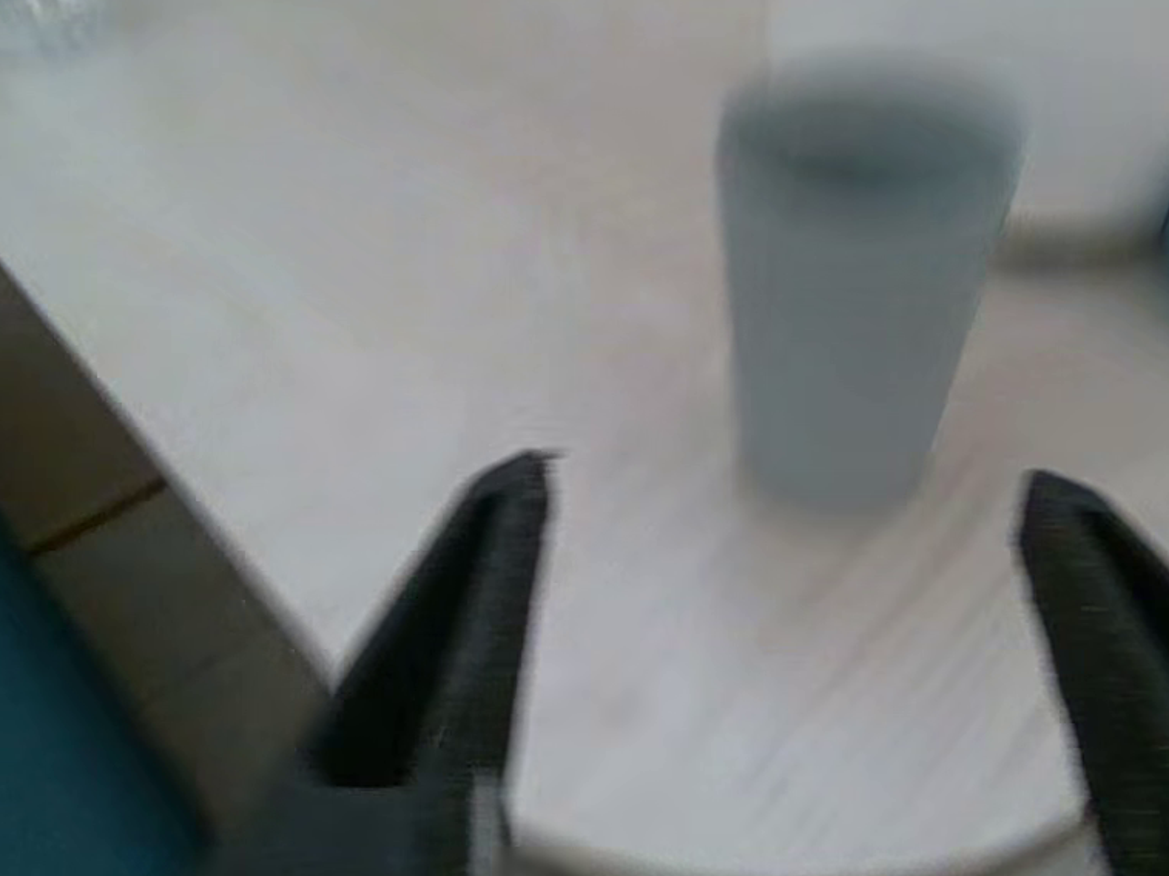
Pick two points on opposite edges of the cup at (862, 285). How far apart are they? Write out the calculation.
Physical size ≈ 6.5 cm
Edge pixels: (730, 285), (981, 285)
Apparent size = 981 - 730 = 251 px
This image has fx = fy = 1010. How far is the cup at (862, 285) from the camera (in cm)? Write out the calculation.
Distance from the camera = focal length × physical size / apparent size = 1010 × 6.5 / 251 = 26.2 cm
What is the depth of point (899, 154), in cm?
26.7
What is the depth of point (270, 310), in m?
0.395
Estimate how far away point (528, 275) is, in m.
0.411
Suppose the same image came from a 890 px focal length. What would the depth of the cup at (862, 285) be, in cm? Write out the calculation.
Distance from the camera = focal length × physical size / apparent size = 890 × 6.5 / 251 = 23.0 cm
